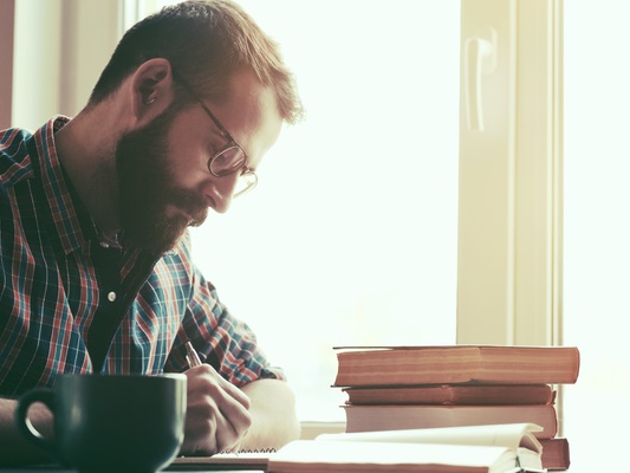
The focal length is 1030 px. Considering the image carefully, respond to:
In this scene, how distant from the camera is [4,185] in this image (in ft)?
4.60

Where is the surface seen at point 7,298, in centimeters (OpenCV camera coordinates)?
(-40, 8, 134)

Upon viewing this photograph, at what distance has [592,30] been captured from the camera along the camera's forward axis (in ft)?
6.25

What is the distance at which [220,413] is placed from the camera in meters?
1.19

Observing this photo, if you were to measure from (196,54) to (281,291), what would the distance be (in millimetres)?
633

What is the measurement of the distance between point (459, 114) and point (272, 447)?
2.46ft

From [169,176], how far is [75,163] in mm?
147

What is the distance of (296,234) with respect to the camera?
6.66 ft

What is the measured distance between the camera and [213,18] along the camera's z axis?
5.16ft

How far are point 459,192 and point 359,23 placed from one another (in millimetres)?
400

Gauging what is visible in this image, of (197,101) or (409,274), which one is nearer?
(197,101)

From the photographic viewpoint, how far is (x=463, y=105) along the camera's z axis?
76.0 inches

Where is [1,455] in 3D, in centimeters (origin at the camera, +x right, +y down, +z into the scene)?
(-33, 23, 108)

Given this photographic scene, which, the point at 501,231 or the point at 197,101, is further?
the point at 501,231

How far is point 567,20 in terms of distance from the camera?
194 cm

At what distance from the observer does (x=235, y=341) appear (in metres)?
1.72

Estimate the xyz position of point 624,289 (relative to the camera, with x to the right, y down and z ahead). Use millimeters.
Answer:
(544, 92, 1819)

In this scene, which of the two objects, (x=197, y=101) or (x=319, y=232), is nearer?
(x=197, y=101)

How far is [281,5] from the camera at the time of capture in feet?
7.01

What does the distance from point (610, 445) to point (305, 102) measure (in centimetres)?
86

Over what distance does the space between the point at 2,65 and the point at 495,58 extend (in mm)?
965
